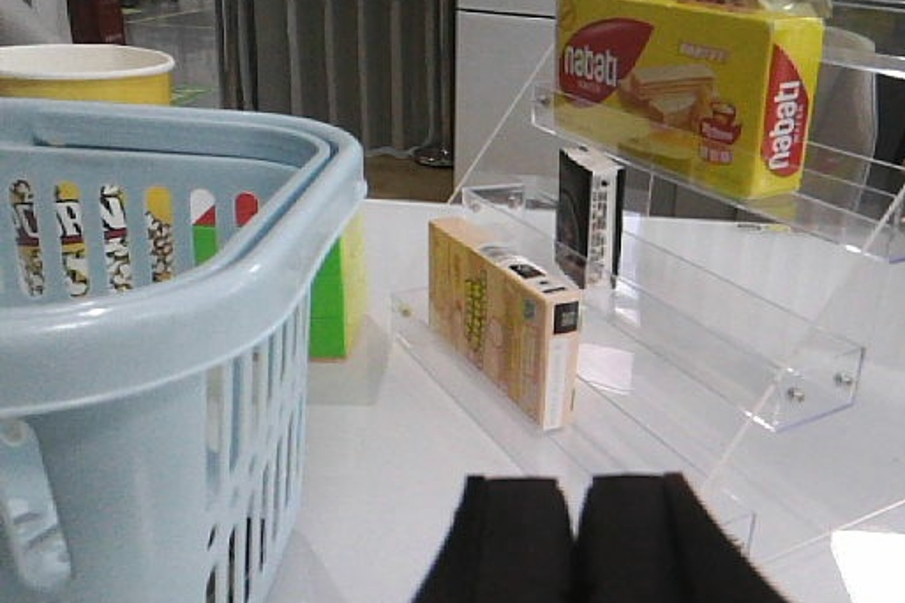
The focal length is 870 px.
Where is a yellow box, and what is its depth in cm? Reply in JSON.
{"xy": [699, 89], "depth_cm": 47.2}
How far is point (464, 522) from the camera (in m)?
0.100
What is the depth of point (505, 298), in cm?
50.1
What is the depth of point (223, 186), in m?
0.376
